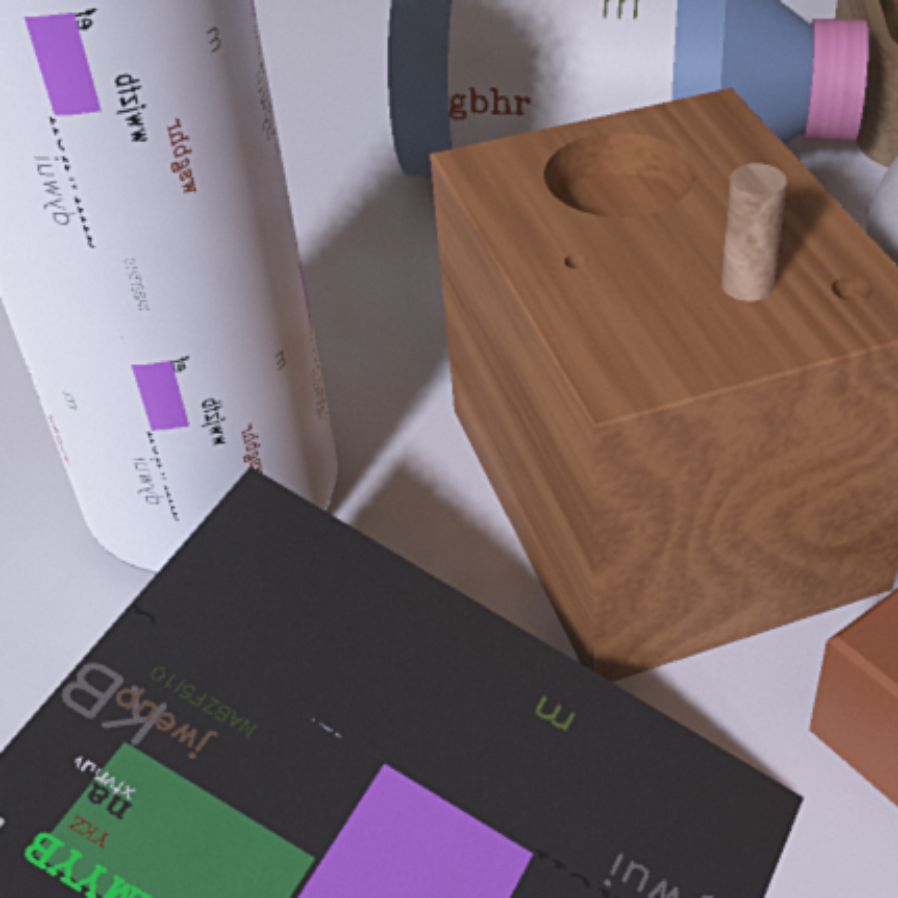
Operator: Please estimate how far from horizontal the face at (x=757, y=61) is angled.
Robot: about 58 degrees
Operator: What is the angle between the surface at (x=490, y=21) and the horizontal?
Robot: about 38 degrees
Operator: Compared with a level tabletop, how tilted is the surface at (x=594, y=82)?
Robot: about 65 degrees
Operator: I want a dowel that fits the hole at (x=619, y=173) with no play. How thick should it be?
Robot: about 28 millimetres
